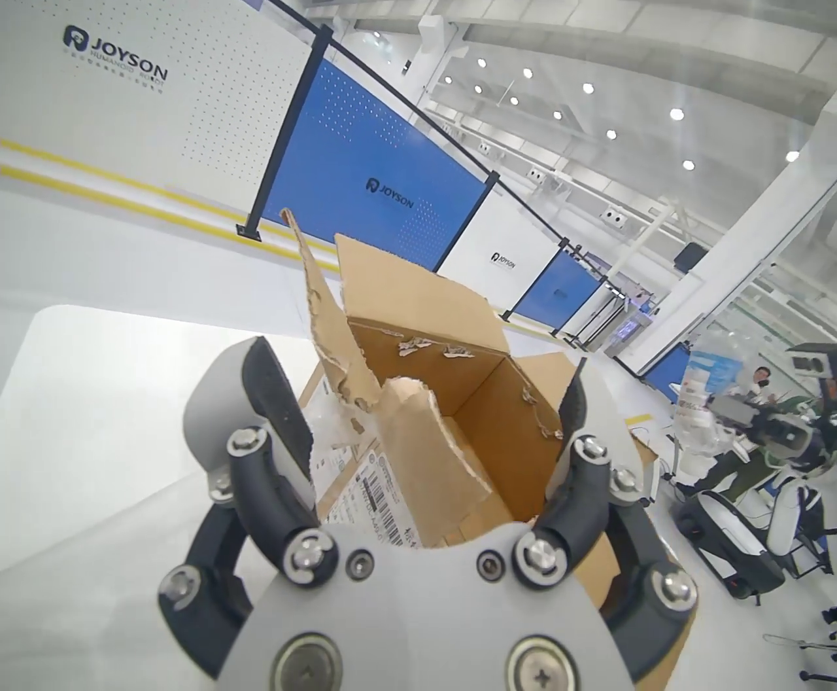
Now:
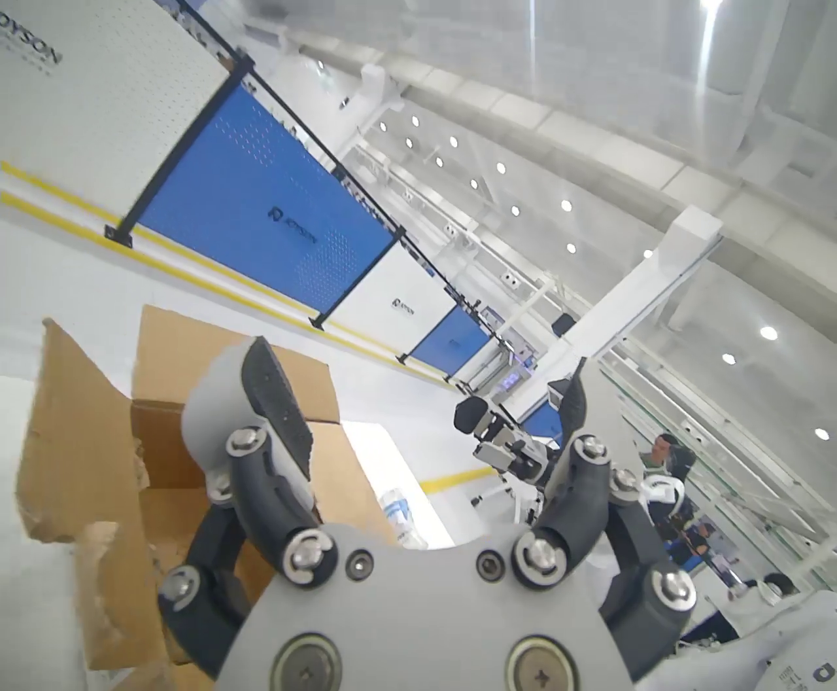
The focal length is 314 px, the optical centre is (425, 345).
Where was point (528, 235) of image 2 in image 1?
[632, 159]
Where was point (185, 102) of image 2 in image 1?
[279, 91]
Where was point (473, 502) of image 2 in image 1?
hidden
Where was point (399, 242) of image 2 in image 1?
[493, 189]
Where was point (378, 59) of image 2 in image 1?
[434, 7]
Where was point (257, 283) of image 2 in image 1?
hidden
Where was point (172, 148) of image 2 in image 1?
[276, 140]
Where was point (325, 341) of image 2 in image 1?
hidden
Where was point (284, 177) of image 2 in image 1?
[374, 144]
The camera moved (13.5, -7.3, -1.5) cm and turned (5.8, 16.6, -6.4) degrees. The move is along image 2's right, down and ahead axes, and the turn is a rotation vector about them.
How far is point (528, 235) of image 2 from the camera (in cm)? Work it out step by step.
Match in image 1: (632, 159)
Lens distortion: too large to triangulate
Depth by eye ≈ 697.4 cm
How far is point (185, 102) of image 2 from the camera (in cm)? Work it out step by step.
Match in image 1: (279, 91)
Lens distortion: too large to triangulate
Depth by eye ≈ 139.6 cm
